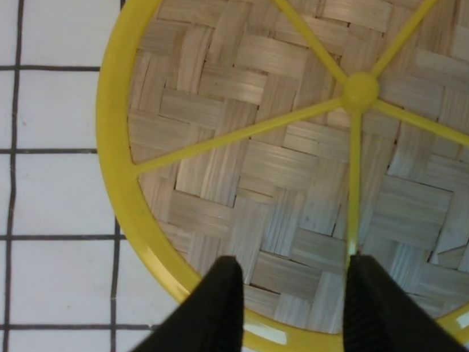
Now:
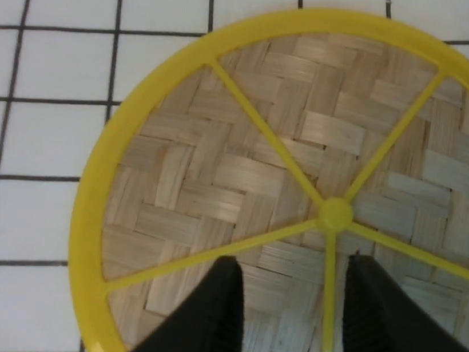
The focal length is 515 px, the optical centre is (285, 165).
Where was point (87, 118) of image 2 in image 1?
[102, 6]
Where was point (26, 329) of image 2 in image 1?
[61, 213]
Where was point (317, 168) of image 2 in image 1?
[340, 46]
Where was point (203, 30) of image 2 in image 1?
out of view
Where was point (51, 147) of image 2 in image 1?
[69, 37]
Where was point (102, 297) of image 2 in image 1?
[131, 179]
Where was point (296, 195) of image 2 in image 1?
[320, 75]
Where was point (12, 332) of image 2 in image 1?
[47, 216]
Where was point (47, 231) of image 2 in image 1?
[73, 120]
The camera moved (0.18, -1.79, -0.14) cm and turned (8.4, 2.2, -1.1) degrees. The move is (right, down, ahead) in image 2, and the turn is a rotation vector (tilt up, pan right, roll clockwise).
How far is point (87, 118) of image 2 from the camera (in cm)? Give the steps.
Same point in image 1: (102, 6)
Lens distortion: small
With the camera's turn undone = (102, 6) rotated by (-8.4, -2.2, 1.1) degrees = (88, 80)
Shift in y = 80 − 118 = -38 px
Pixels from centre = 80 − 165 = -85 px
Depth = (focal length × move down − pixels from centre × move ahead) ÷ shift = (515 × (-1.79) − (-85) × (-0.14)) ÷ (-38) = (-921.85 − 11.9) ÷ (-38) = -933.75 ÷ (-38) = 24.6 cm
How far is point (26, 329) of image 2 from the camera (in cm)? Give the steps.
Same point in image 1: (61, 213)
Lens distortion: small
With the camera's turn undone = (61, 213) rotated by (-8.4, -2.2, 1.1) degrees = (29, 288)
Shift in y = 288 − 329 = -41 px
Pixels from centre = 288 − 165 = 123 px
Depth = (focal length × move down − pixels from centre × move ahead) ÷ shift = (515 × (-1.79) − 123 × (-0.14)) ÷ (-41) = (-921.85 − (-17.22)) ÷ (-41) = -904.63 ÷ (-41) = 22.1 cm
